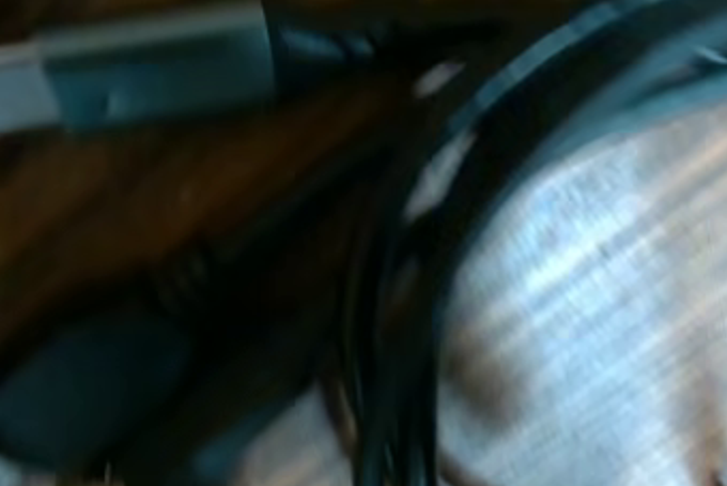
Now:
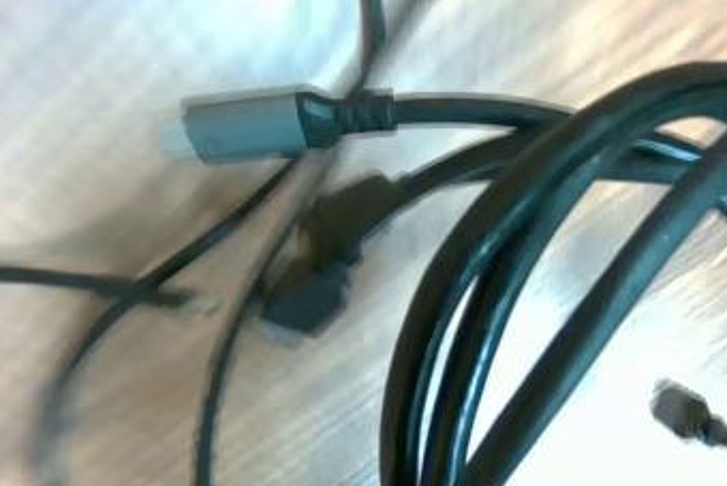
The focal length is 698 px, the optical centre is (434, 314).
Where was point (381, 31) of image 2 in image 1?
out of view
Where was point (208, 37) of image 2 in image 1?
out of view
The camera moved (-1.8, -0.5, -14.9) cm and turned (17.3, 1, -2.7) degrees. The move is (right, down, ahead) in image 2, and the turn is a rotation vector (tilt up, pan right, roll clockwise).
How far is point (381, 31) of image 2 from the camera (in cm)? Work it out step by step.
Match in image 1: out of view, so can't triangulate
Depth by eye ≈ 20.5 cm
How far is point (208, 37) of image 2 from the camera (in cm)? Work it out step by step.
Match in image 1: out of view, so can't triangulate
Depth by eye ≈ 19.7 cm
